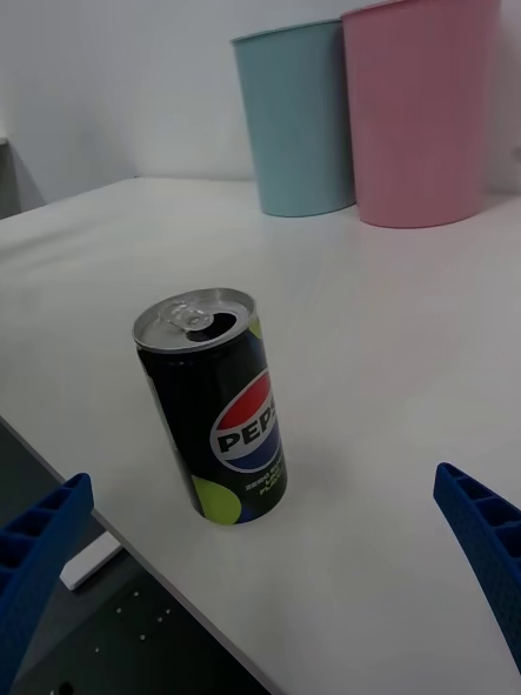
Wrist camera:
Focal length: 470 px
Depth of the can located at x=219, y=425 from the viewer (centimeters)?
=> 18.7
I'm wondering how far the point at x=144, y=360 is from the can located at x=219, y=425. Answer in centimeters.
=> 4.0
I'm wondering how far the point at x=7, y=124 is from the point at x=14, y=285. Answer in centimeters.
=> 122.6
